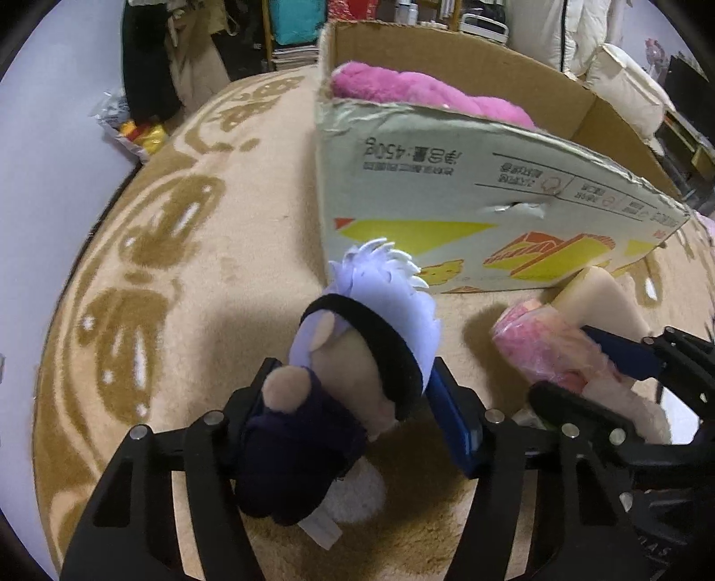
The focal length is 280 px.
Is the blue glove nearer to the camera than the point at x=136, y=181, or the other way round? Not in this picture
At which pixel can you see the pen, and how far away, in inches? Not in view
